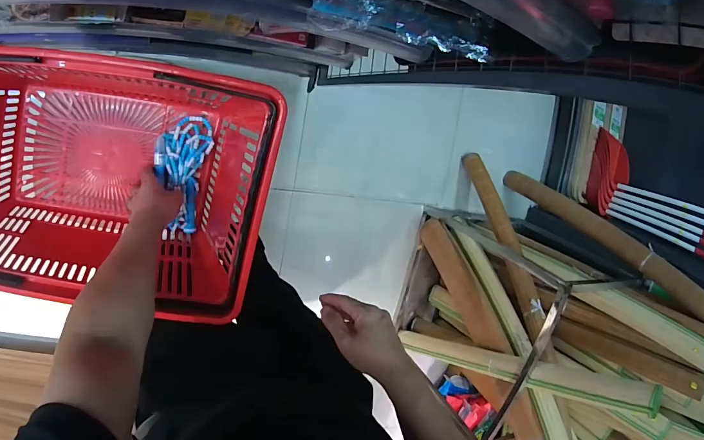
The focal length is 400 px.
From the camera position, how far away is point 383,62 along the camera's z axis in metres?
0.726

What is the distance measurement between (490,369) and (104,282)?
3.572 ft

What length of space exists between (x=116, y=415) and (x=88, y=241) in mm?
401

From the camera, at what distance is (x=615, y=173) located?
143.2 cm

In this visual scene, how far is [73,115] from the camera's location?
54.0cm

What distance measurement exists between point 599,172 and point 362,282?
3.691 feet

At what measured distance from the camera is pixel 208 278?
0.556 m

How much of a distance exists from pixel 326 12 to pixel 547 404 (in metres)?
1.146

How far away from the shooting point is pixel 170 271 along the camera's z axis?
548 millimetres

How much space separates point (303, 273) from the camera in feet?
4.622

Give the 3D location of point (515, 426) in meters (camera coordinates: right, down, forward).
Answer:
(0.531, 0.599, 1.010)

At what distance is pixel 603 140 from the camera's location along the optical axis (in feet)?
4.678

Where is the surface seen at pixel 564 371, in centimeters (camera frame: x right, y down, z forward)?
(68.5, 44.5, 103.5)

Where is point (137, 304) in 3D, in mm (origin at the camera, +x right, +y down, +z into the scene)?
(-217, 87, 355)

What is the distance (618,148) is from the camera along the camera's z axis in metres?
1.468

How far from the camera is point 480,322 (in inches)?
46.76
